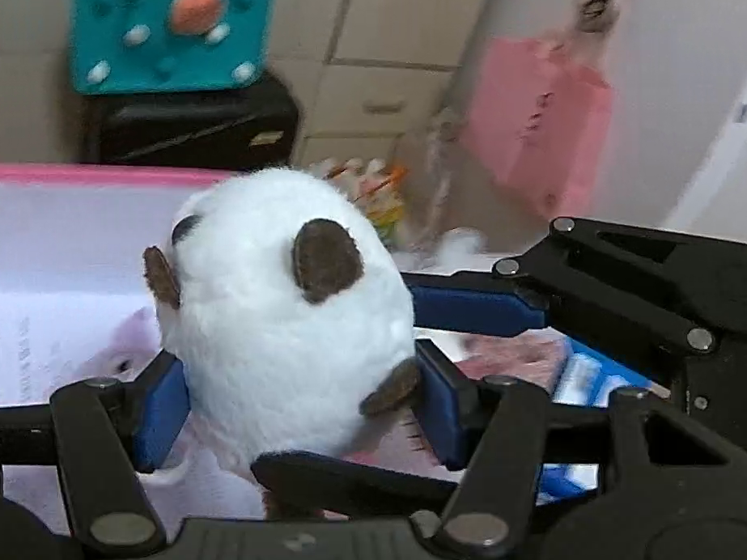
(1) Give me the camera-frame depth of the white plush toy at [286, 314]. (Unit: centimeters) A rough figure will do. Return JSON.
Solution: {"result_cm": 13}
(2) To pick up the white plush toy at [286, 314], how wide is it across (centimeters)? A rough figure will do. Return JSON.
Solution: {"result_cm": 6}
